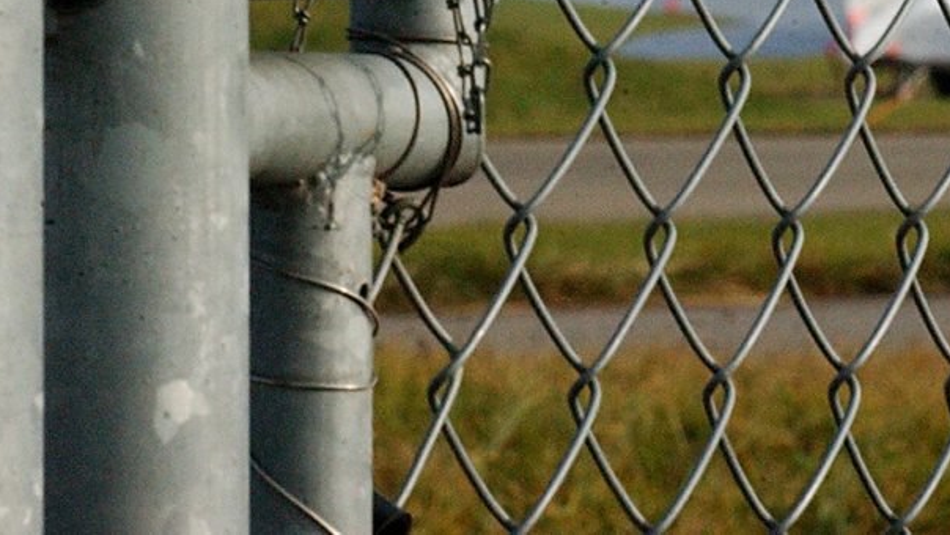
Q: Tell me how wide the horizontal metal pipe located at column 357, row 118 is. I need it in cm. Roughly is fine.
A: Roughly 3 cm
Q: distance from camera to the horizontal metal pipe located at column 357, row 118 in cm? Roughly is fine.
A: Roughly 118 cm
Q: longest dimension the horizontal metal pipe located at column 357, row 118
I need it in cm. Roughly is fine.
A: Roughly 7 cm
